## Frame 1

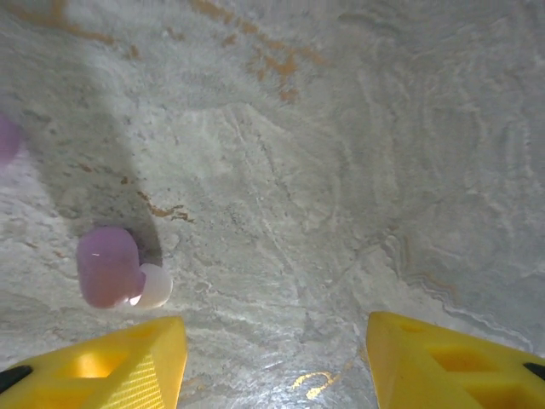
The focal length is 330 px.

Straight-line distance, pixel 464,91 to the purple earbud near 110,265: 4 in.
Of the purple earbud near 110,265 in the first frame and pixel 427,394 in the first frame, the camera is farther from the purple earbud near 110,265 in the first frame.
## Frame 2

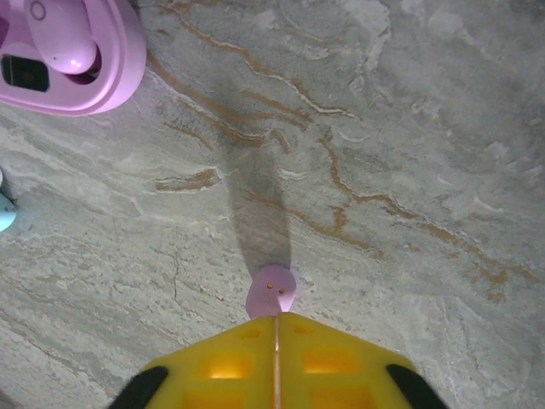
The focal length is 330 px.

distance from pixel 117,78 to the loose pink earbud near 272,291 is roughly 3 in
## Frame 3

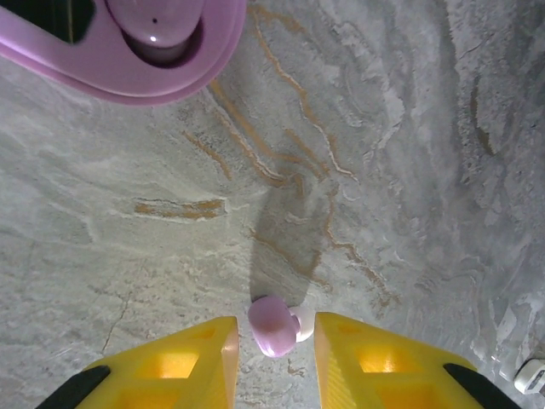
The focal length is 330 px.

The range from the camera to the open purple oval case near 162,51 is 2 in.
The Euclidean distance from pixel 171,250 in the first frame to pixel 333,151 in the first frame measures 2 in.
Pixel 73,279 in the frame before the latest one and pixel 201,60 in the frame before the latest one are 4 in apart.
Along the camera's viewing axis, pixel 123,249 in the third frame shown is 3 in out.
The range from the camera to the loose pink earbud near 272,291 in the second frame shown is 4 in.
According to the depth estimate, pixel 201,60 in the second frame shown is 4 in from the camera.
